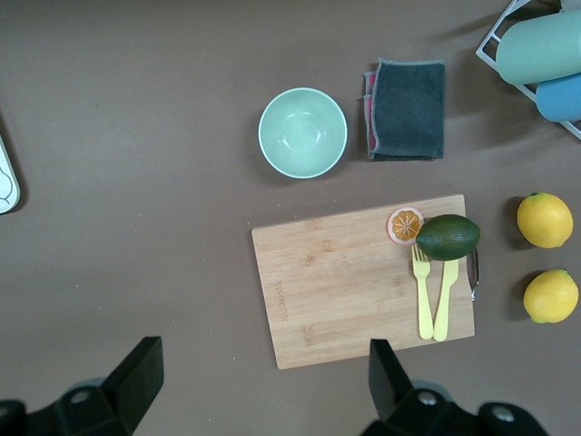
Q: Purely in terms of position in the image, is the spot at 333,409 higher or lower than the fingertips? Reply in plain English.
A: The spot at 333,409 is lower in the image.
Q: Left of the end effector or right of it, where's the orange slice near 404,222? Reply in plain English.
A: The lateral correction needed for the orange slice near 404,222 is to the right.
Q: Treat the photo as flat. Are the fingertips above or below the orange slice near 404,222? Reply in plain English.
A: In the photo, the fingertips are below the orange slice near 404,222.
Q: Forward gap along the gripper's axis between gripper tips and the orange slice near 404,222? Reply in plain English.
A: In the pointing direction, the distance still to close between the jaws and the orange slice near 404,222 is 372 millimeters.
